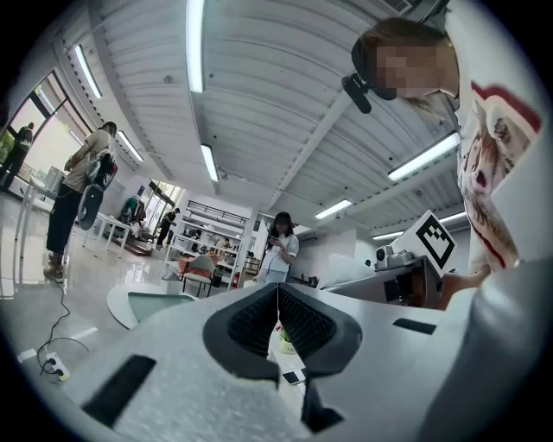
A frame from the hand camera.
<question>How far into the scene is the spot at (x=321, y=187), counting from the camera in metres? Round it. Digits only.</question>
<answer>3.1</answer>
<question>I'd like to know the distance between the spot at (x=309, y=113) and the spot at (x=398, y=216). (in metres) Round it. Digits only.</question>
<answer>4.0</answer>
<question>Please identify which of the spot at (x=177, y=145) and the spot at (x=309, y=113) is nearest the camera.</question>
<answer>spot at (x=309, y=113)</answer>
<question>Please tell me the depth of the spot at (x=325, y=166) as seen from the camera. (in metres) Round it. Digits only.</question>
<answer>2.4</answer>
